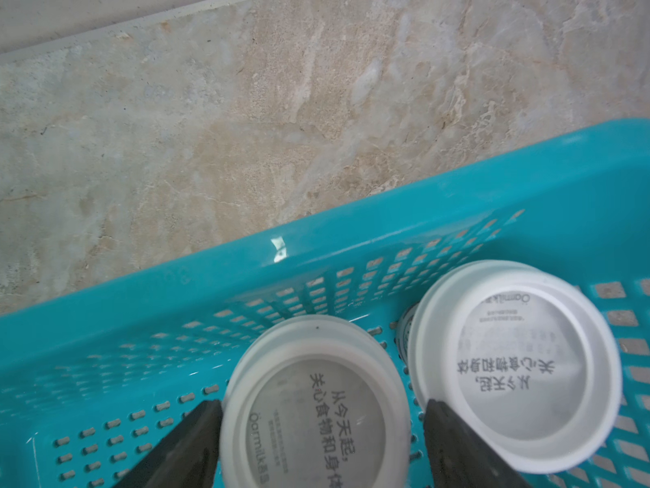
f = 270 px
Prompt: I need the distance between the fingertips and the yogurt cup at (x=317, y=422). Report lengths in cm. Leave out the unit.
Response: 1.1

